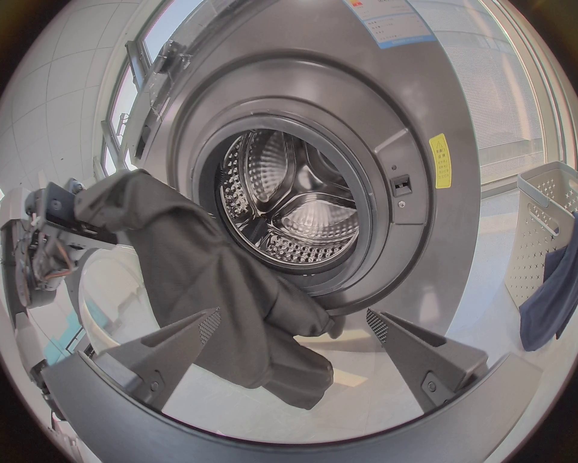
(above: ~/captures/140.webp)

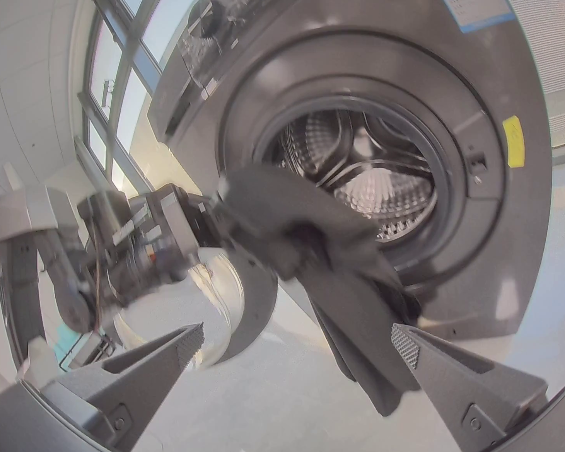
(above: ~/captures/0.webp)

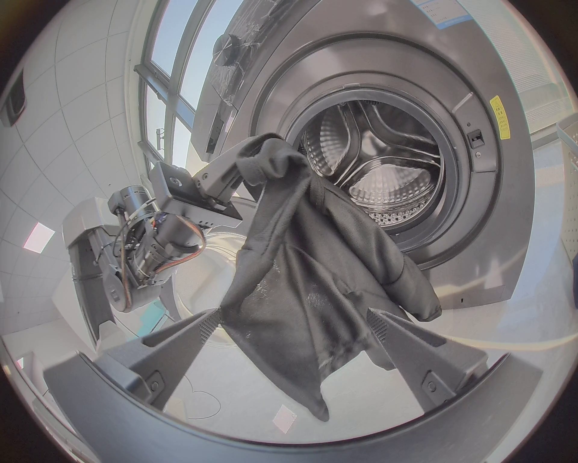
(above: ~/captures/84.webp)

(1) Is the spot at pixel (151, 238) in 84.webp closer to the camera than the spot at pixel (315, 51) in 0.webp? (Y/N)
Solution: Y
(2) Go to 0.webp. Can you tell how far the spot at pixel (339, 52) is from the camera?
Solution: Roughly 16.8 centimetres
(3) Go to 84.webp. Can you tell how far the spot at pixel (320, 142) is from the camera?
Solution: Roughly 51.4 centimetres
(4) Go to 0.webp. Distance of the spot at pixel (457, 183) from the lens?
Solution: Roughly 18.7 centimetres
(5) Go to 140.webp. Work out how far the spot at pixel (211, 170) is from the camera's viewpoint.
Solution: Roughly 25.3 centimetres
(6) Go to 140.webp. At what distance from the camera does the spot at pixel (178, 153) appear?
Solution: Roughly 22.9 centimetres
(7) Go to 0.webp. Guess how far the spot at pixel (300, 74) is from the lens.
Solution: Roughly 20.6 centimetres
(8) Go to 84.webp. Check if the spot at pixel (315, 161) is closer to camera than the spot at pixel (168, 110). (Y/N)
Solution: Y
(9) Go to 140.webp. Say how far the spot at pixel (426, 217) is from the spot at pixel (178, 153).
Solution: Roughly 39.0 centimetres
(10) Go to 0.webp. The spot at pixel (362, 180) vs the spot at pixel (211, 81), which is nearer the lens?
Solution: The spot at pixel (211, 81)
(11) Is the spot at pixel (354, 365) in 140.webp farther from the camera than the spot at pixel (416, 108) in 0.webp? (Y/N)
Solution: Y
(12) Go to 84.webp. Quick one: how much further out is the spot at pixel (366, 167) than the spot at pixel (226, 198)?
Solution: Roughly 32.4 centimetres
